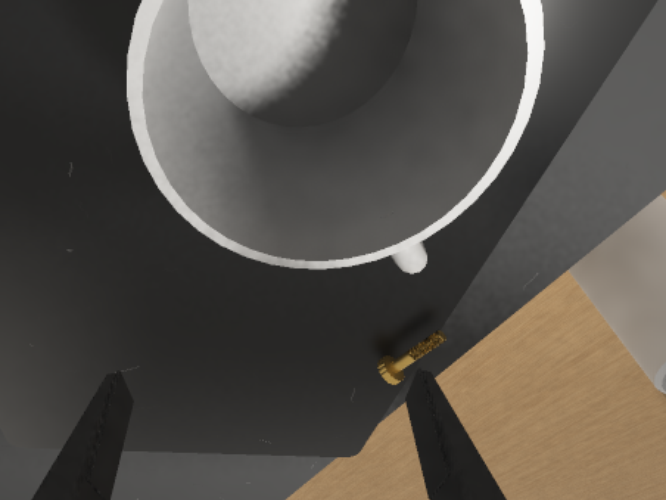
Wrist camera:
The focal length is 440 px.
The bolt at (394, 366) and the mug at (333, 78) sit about 0.190 m from each other.
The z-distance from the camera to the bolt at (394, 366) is 0.291 m.
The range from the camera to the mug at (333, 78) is 0.170 m.
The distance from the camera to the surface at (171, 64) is 0.117 m.
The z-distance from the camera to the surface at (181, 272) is 0.228 m.
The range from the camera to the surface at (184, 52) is 0.136 m.
